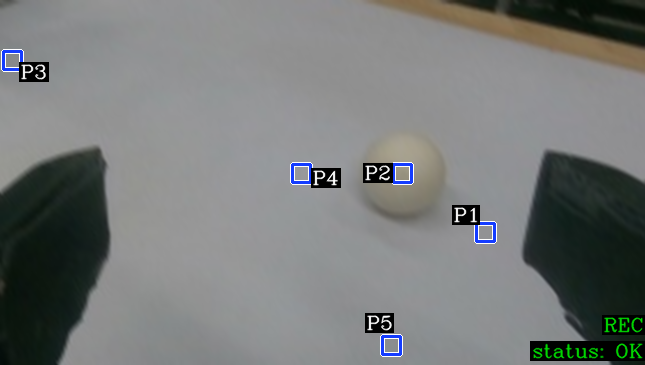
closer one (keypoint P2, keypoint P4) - keypoint P2
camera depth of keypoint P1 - 10.0in
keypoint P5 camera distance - 8.0in
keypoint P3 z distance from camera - 13.3in
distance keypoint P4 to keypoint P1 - 3.8in
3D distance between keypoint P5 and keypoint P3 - 12.8in
